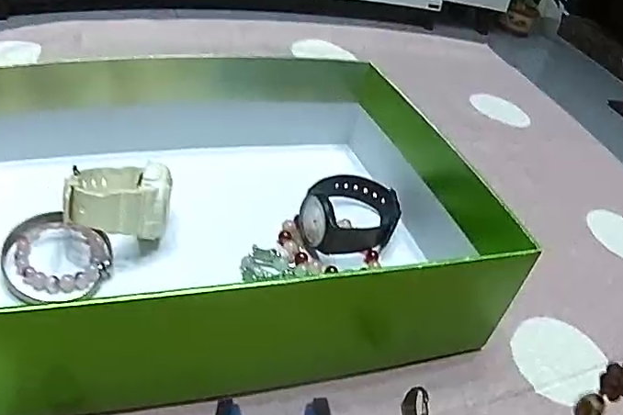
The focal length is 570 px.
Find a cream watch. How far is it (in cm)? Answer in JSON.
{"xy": [123, 196], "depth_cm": 27.8}
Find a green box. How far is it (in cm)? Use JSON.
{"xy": [178, 346], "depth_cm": 21.4}
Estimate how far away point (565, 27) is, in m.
2.547
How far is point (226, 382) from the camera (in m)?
0.243
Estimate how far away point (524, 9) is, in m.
2.286
